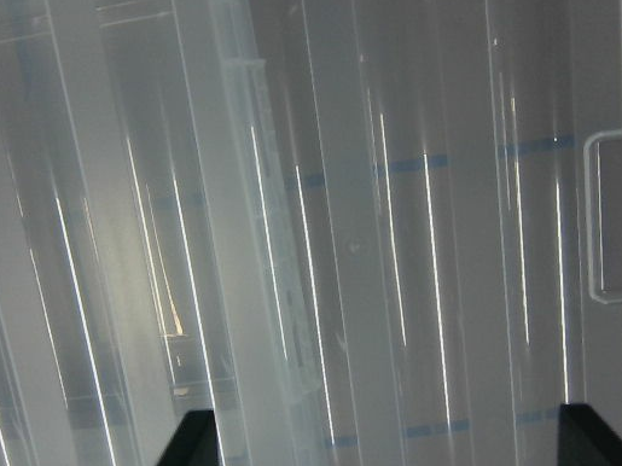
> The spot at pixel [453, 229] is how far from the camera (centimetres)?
roughly 46.4 centimetres
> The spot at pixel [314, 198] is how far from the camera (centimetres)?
roughly 46.5 centimetres
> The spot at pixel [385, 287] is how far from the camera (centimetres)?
roughly 47.9 centimetres
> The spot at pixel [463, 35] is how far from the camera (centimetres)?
roughly 42.8 centimetres
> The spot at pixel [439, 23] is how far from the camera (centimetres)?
roughly 42.7 centimetres
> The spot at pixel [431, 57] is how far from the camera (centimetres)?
roughly 43.3 centimetres
